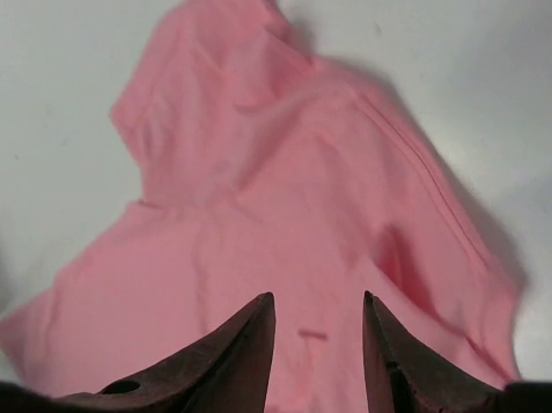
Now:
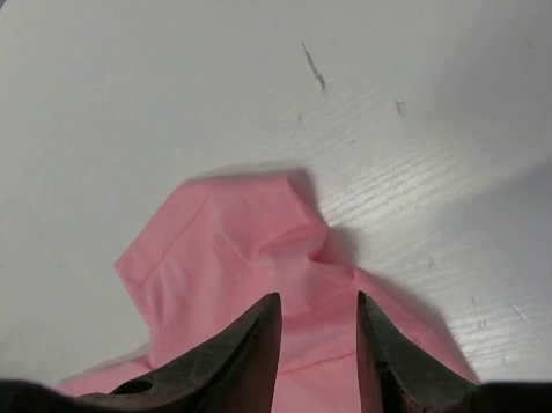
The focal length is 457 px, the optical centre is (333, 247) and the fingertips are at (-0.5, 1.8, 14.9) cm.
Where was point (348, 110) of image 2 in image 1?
out of view
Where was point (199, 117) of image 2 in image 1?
out of view
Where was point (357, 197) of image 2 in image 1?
out of view
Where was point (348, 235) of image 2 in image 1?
[306, 25]
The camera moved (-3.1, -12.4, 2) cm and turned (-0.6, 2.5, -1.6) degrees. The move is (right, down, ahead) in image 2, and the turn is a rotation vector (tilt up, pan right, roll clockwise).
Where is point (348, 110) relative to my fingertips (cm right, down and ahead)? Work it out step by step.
Match in image 1: out of view, so can't triangulate
Estimated depth ~ 21.8 cm
Right of the camera = (x - centre x) * depth / focal length = (348 - 333) * 21.8 / 457 = 0.7 cm
Down from the camera = (y - centre y) * depth / focal length = (110 - 247) * 21.8 / 457 = -6.5 cm
From the fingertips = (right, down, depth) - fingertips = (0.7, -6.5, 21.8) - (-0.5, 1.8, 14.9) = (1.2, -8.3, 6.9) cm
Would the fingertips close on that exact spot? no
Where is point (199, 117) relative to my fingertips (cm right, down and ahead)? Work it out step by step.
Match in image 1: out of view, so can't triangulate
Estimated depth ~ 26.0 cm
Right of the camera = (x - centre x) * depth / focal length = (199 - 333) * 26.0 / 457 = -7.6 cm
Down from the camera = (y - centre y) * depth / focal length = (117 - 247) * 26.0 / 457 = -7.4 cm
From the fingertips = (right, down, depth) - fingertips = (-7.6, -7.4, 26.0) - (-0.5, 1.8, 14.9) = (-7.1, -9.2, 11.1) cm
Would the fingertips close on that exact spot? no
